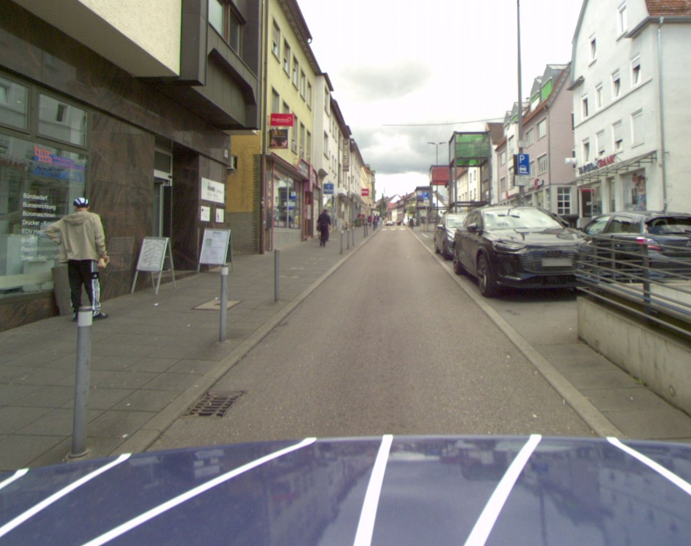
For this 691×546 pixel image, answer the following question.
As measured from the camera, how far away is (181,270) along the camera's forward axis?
11006 millimetres

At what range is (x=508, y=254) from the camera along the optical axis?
22.5 feet

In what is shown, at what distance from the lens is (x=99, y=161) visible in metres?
7.32

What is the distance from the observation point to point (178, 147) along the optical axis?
9602 mm

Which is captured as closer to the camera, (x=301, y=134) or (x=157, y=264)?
(x=157, y=264)

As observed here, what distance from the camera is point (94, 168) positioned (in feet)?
23.8

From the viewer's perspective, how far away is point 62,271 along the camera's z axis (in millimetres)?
6203

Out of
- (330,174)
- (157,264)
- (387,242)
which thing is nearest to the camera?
(157,264)

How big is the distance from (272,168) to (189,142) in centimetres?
672

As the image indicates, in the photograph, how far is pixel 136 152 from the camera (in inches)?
325

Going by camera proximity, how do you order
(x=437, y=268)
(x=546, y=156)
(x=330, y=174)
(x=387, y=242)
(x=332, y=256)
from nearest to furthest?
(x=437, y=268), (x=332, y=256), (x=387, y=242), (x=330, y=174), (x=546, y=156)

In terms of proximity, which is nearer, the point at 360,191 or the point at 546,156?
the point at 546,156

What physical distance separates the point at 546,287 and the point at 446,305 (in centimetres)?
174

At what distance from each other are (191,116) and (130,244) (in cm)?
347

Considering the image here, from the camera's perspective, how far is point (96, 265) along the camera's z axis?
638cm

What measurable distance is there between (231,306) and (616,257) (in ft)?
20.5

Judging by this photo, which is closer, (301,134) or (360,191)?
(301,134)

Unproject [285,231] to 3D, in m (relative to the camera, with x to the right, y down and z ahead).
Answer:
(-2.52, -1.84, 19.36)

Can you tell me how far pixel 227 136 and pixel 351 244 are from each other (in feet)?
38.9

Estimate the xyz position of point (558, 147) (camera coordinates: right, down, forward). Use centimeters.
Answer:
(1679, -980, 3195)

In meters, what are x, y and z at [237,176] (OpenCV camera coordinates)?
(-3.72, -3.43, 15.52)

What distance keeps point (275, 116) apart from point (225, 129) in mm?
6452

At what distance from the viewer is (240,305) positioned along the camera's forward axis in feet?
27.1
